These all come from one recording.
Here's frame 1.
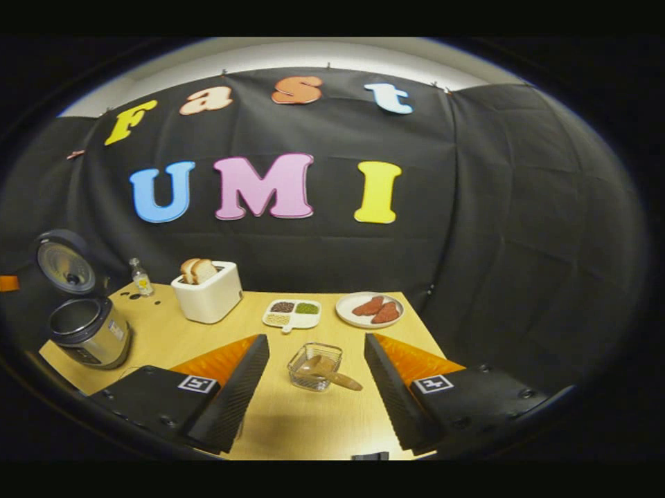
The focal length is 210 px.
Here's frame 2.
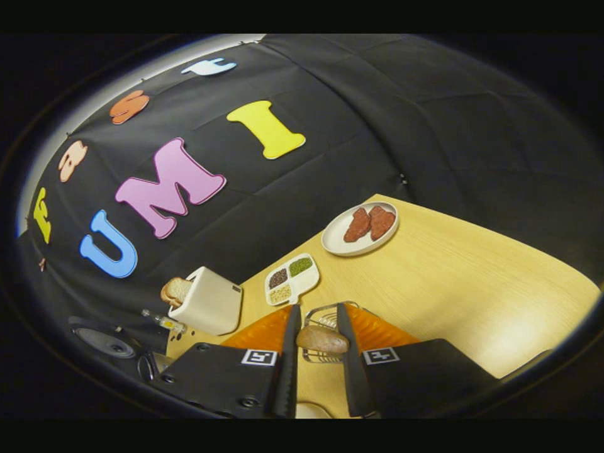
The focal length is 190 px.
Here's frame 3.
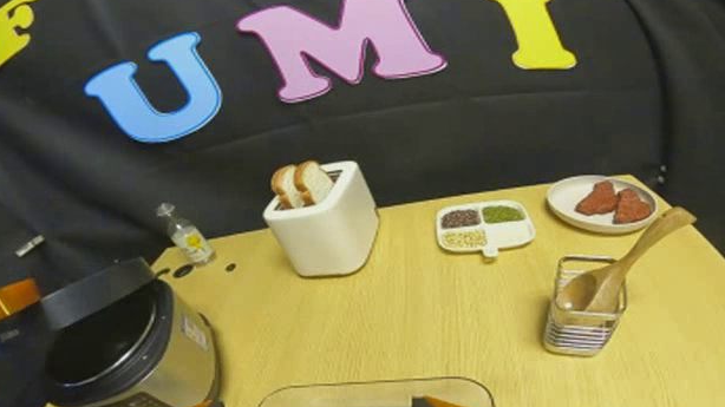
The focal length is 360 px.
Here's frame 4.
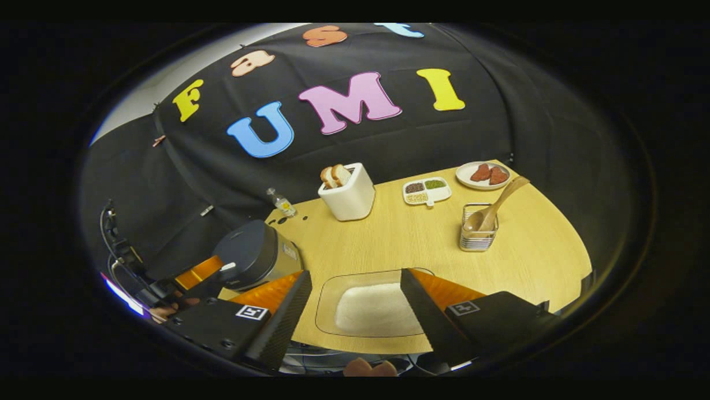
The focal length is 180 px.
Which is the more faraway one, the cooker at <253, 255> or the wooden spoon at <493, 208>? The cooker.
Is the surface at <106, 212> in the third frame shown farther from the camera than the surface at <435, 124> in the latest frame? Yep.
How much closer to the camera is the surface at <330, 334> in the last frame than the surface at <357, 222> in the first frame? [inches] 18 inches.
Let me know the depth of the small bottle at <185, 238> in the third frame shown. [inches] 27 inches.
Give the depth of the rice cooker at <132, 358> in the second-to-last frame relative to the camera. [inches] 11 inches.
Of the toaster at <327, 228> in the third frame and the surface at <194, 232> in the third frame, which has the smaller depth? The toaster at <327, 228> in the third frame.
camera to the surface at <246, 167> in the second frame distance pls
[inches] 21 inches.
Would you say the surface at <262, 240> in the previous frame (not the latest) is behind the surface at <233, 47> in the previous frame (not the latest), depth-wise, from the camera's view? Yep.
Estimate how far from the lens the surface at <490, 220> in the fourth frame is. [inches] 10 inches.
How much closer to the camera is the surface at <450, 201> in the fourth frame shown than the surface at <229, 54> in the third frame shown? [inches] 5 inches.
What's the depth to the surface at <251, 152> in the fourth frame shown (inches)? 28 inches.
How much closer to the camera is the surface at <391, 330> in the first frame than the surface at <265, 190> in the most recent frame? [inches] 13 inches.
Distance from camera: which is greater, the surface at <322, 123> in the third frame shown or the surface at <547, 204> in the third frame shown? The surface at <322, 123> in the third frame shown.
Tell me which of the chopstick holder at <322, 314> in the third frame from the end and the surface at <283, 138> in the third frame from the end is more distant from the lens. The surface at <283, 138> in the third frame from the end.
